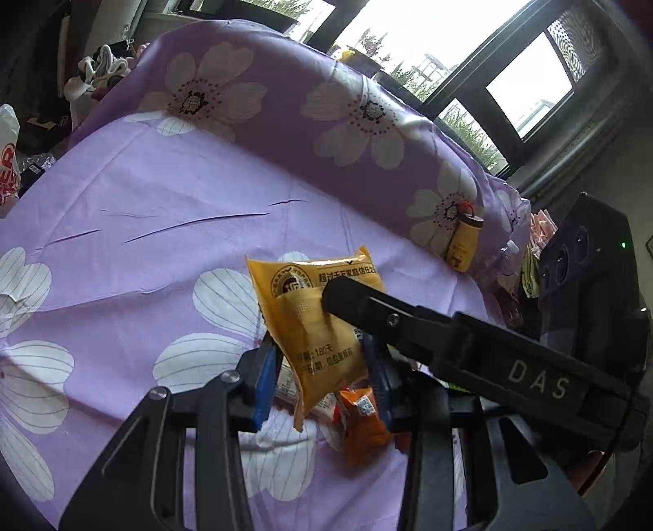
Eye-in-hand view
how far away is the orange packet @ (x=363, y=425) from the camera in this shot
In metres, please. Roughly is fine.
about 0.17 metres
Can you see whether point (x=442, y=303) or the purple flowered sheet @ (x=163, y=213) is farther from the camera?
point (x=442, y=303)
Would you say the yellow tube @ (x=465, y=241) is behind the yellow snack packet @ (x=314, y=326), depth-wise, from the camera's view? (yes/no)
yes
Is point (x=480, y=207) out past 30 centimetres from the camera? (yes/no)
yes
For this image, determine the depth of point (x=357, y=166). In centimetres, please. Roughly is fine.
about 44 centimetres
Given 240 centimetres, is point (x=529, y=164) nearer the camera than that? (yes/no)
yes
